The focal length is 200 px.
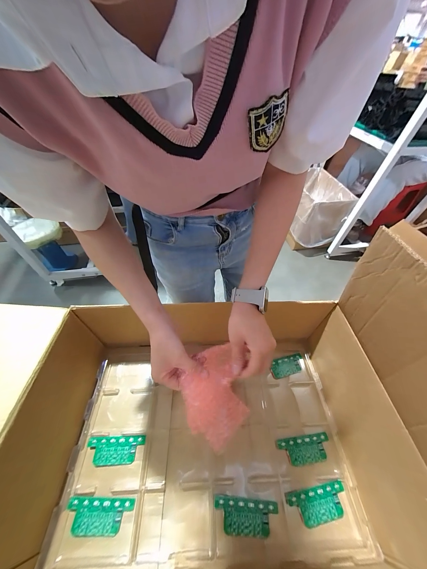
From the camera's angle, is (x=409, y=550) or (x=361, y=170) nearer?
(x=409, y=550)

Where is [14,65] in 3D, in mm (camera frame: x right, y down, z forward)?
(-116, -128, 117)

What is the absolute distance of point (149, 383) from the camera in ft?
1.934

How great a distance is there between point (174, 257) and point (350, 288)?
1.335 feet

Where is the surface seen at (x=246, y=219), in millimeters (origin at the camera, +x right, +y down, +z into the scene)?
(66, -131, 402)

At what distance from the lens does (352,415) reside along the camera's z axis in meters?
0.472

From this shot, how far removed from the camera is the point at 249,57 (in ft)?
0.491

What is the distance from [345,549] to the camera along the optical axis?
0.408 metres

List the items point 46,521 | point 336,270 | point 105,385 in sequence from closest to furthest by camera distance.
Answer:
point 46,521
point 105,385
point 336,270

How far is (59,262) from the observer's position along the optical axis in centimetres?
135.7

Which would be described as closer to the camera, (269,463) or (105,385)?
(269,463)

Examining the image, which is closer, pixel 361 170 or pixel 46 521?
pixel 46 521

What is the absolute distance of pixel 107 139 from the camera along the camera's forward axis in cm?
18.1

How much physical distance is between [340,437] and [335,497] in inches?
4.57

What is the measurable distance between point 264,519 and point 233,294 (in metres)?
0.495

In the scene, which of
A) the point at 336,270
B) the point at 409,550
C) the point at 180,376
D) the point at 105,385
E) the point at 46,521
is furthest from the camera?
the point at 336,270

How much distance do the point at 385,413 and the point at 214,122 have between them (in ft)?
1.835

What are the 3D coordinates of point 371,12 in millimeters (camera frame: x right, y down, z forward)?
(118, -203, 149)

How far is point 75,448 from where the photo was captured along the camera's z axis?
0.486 meters

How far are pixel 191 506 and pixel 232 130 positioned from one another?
68.3cm

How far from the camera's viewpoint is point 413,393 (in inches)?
12.94

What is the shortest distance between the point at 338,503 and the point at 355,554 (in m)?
0.073

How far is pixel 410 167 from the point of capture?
1391 millimetres
